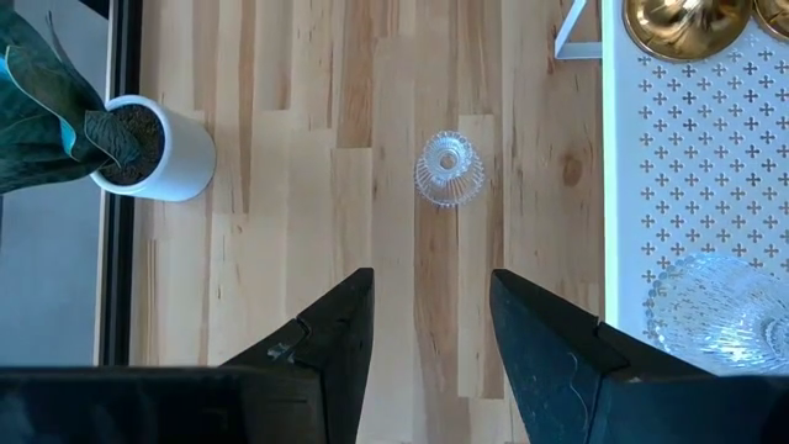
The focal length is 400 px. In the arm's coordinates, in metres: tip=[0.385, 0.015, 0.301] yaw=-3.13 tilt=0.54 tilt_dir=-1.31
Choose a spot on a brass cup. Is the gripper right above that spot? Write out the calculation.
Brass cup: at (683, 30)
Where the gripper would land: (452, 294)
Gap right in the image ≈ 0.137 m
Gap up in the image ≈ 0.146 m
Image right, in the arm's axes = (cos(yaw), sin(yaw)) = (cos(-3.13), sin(-3.13)) = (-1.000, -0.012)
Image up, in the arm's axes = (-sin(yaw), cos(yaw)) = (0.012, -1.000)
Move = gap right · image right + gap up · image up = 0.137 · (-1.000, -0.012) + 0.146 · (0.012, -1.000) = (-0.135, -0.148) m
New position = tip + move = (0.385, 0.015) + (-0.135, -0.148) = (0.250, -0.133) m
Length of the move = √((-0.135)² + (-0.148)²) = 0.200 m
Lined up (within 0.02 m)? 0.200 ≥ 0.02, so no
